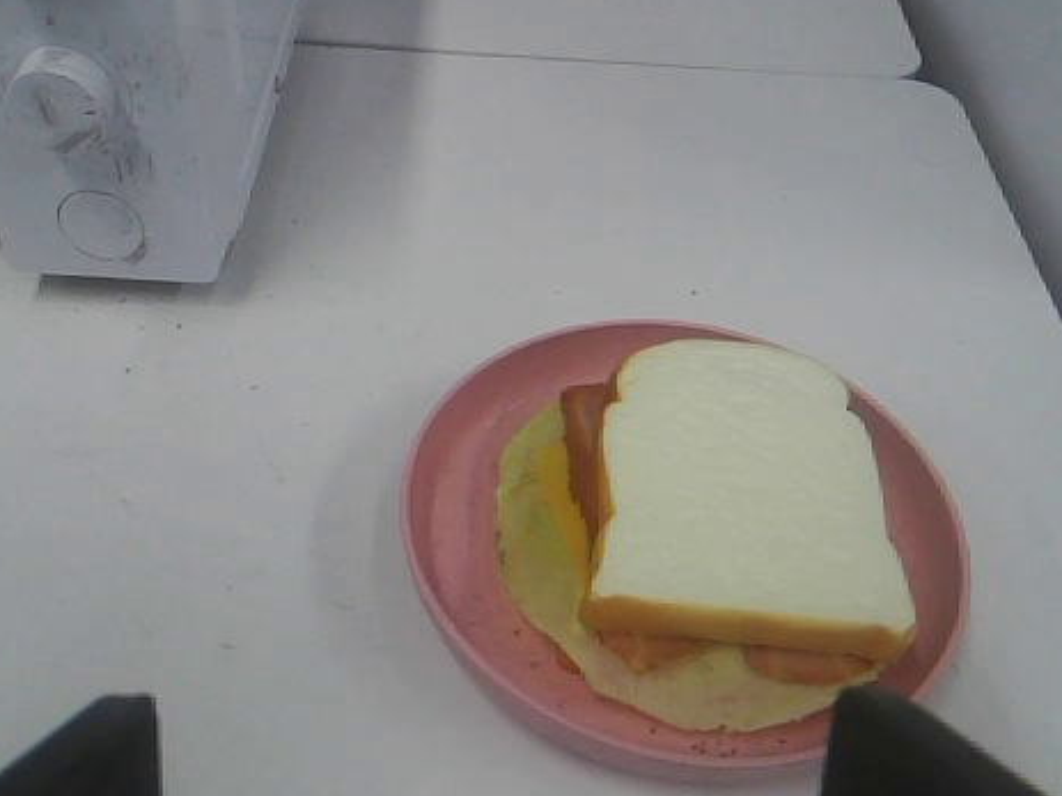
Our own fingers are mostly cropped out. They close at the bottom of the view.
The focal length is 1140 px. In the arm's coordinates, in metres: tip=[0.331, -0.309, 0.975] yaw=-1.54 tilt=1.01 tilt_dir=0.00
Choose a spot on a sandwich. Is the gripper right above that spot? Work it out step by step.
Sandwich: pixel (739, 510)
Where the gripper would land: below the picture
Offset right in the picture ≈ 0.101 m
Offset up in the picture ≈ 0.180 m
Picture right, in the arm's axes = (cos(yaw), sin(yaw)) = (cos(-1.54), sin(-1.54)) = (0.031, -1.000)
Picture up, in the arm's axes = (-sin(yaw), cos(yaw)) = (1.000, 0.031)
Move = offset right · picture right + offset up · picture up = 0.101 · (0.031, -1.000) + 0.180 · (1.000, 0.031) = (0.183, -0.095) m
Target = tip + move = (0.331, -0.309) + (0.183, -0.095) = (0.514, -0.404) m
Distance to move = √(0.183² + (-0.095)²) = 0.206 m
Lined up (within 0.02 m)? 0.206 ≥ 0.02, so no
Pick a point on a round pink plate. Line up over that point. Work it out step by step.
Round pink plate: pixel (448, 521)
Where the gripper would land: below the picture
Offset right in the picture ≈ 0.001 m
Offset up in the picture ≈ 0.203 m
Picture right, in the arm's axes = (cos(yaw), sin(yaw)) = (cos(-1.54), sin(-1.54)) = (0.031, -1.000)
Picture up, in the arm's axes = (-sin(yaw), cos(yaw)) = (1.000, 0.031)
Move = offset right · picture right + offset up · picture up = 0.001 · (0.031, -1.000) + 0.203 · (1.000, 0.031) = (0.203, 0.005) m
Target = tip + move = (0.331, -0.309) + (0.203, 0.005) = (0.534, -0.304) m
Distance to move = √(0.203² + 0.005²) = 0.203 m
Already lined up (within 0.02 m)? 0.203 ≥ 0.02, so no
